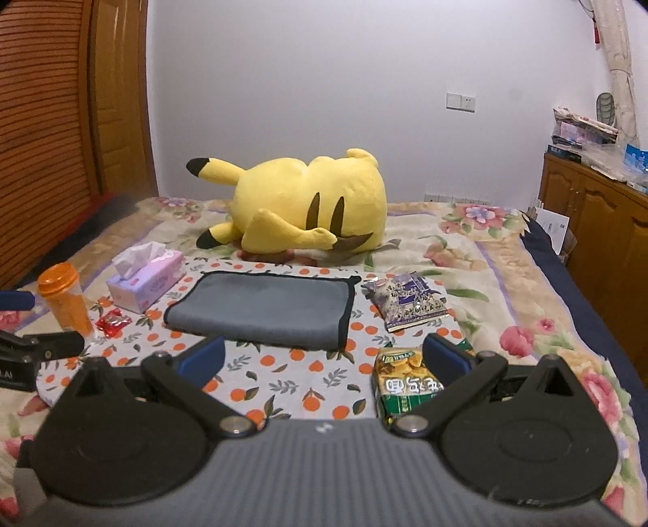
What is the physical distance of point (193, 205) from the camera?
3.380 ft

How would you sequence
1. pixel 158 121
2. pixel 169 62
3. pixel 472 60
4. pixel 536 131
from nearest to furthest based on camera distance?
1. pixel 472 60
2. pixel 536 131
3. pixel 169 62
4. pixel 158 121

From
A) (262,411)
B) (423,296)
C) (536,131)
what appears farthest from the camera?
(536,131)

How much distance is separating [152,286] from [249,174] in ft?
1.188

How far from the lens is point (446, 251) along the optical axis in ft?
2.418

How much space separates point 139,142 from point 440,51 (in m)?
1.946

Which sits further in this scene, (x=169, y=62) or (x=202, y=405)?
(x=169, y=62)

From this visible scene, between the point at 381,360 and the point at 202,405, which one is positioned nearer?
the point at 202,405

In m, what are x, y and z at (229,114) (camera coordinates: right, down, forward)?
(-0.596, -0.926, 1.616)

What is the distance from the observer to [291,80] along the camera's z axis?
58.09 inches

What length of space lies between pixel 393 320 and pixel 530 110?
171.5cm

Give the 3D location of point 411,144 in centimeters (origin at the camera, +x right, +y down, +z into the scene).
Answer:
(48.7, -68.5, 156.3)

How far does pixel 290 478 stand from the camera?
41 millimetres

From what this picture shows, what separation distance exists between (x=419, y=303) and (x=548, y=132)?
1712 millimetres

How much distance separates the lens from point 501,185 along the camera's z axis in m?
1.561

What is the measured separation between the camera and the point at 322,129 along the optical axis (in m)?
1.599

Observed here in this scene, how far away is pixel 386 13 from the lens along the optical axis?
1.199m

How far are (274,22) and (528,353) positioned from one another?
1.905m

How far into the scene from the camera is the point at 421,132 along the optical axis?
4.984ft

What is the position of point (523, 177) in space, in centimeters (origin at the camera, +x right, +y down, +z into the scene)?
(122.2, -54.1, 150.4)

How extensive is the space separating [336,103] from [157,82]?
126.6cm

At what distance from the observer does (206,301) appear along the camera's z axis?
501 millimetres

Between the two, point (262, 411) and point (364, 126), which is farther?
point (364, 126)
